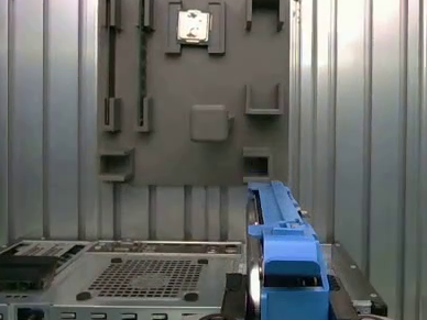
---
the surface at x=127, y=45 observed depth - 48 cm
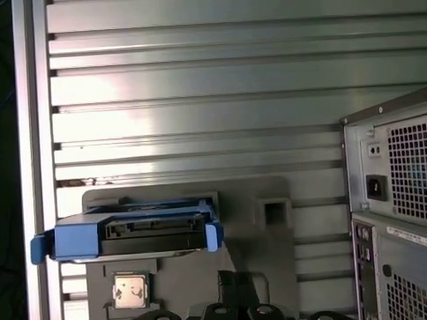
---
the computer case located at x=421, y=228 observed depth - 26 cm
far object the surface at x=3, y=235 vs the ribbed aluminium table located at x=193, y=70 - the surface at x=3, y=235
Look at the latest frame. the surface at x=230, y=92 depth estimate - 38 cm
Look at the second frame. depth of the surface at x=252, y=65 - 38 cm
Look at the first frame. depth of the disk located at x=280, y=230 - 15 cm
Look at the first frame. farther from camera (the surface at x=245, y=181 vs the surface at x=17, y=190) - the surface at x=17, y=190
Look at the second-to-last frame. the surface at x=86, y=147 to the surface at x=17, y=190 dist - 9 cm
